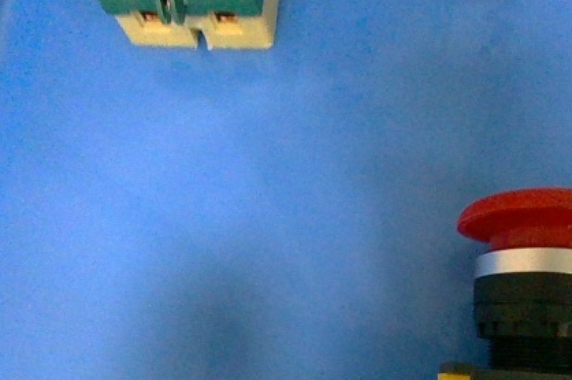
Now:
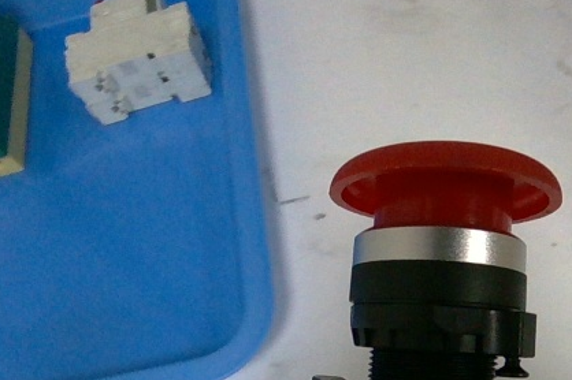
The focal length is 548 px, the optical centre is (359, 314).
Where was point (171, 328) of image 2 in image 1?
out of view
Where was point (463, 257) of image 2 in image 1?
moved
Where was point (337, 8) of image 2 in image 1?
out of view
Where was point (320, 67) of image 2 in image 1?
out of view
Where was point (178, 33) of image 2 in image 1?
out of view
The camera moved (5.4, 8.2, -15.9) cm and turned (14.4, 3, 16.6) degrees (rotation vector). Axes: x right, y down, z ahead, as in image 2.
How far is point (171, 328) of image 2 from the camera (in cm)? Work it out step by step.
Match in image 1: out of view, so can't triangulate
Estimated depth ~ 28.7 cm
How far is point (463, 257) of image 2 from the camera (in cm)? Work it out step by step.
Match in image 1: it moved, so can't triangulate
Estimated depth ~ 7.7 cm
